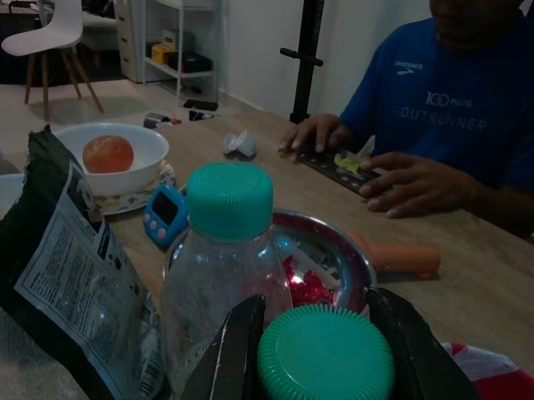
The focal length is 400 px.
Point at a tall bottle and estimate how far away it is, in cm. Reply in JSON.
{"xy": [228, 258], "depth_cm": 13.5}
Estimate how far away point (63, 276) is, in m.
0.202
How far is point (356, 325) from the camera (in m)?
0.087
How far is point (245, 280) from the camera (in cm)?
13.9
